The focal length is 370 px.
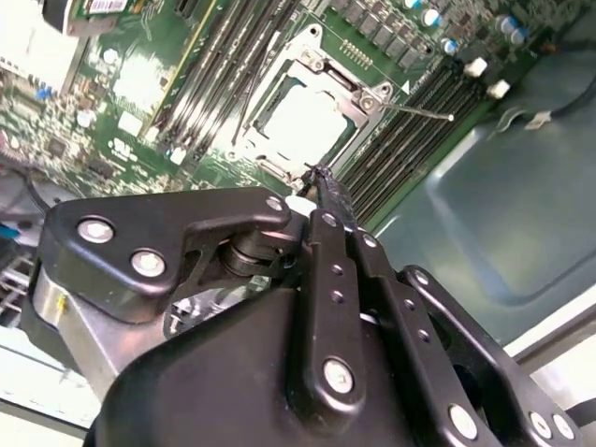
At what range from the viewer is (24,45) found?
0.216m

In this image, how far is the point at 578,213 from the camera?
6.08 inches

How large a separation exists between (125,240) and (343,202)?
94mm

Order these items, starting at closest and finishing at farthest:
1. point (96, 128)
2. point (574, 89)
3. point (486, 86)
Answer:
point (574, 89) < point (486, 86) < point (96, 128)

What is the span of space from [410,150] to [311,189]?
0.121 m

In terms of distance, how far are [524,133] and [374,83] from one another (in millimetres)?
91

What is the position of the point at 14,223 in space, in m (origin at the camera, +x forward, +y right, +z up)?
(0.290, -0.225, 0.000)

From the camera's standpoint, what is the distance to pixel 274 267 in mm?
116

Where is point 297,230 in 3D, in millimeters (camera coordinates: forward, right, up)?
(120, 0, -2)

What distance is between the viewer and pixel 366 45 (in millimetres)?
221

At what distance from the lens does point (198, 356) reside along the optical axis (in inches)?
2.56

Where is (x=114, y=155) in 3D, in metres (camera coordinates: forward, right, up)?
(0.260, -0.130, 0.048)

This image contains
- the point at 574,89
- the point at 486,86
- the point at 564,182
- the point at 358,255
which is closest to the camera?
the point at 358,255

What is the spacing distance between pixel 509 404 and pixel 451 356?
0.88 inches

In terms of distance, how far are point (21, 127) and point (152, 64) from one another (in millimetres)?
107

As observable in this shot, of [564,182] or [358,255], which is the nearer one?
[358,255]

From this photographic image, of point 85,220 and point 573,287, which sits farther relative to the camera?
point 573,287

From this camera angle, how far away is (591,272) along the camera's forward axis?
133mm

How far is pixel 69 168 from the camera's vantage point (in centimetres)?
26.6

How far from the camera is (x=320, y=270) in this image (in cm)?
9.3

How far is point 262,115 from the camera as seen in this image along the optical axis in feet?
0.787

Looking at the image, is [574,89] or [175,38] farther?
[175,38]
